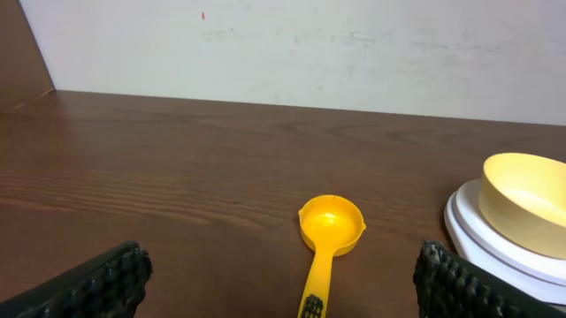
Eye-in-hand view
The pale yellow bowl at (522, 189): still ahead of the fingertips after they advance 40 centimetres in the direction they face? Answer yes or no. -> no
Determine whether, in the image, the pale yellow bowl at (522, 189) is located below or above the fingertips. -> In the image, the pale yellow bowl at (522, 189) is above the fingertips.
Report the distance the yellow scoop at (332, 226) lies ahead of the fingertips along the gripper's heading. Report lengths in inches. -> Around 7.0 inches forward.
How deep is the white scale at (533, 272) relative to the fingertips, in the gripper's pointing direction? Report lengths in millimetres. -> 110 millimetres more.
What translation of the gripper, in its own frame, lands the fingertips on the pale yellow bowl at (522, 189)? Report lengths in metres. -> Move the gripper 0.263 metres right, 0.096 metres down and 0.198 metres forward.
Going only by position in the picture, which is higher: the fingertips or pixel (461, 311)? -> In the picture, the fingertips appear higher than pixel (461, 311).
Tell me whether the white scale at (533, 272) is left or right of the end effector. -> It's right for the white scale at (533, 272).
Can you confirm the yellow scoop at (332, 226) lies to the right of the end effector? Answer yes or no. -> yes
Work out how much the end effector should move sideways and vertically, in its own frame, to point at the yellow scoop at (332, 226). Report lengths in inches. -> The alignment correction needed for the yellow scoop at (332, 226) in the gripper frame is 2.1 inches right and 5.1 inches down.
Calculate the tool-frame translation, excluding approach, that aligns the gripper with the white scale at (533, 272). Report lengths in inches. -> To center the white scale at (533, 272) on the tool axis, the gripper moves 8.6 inches right and 5.0 inches down.
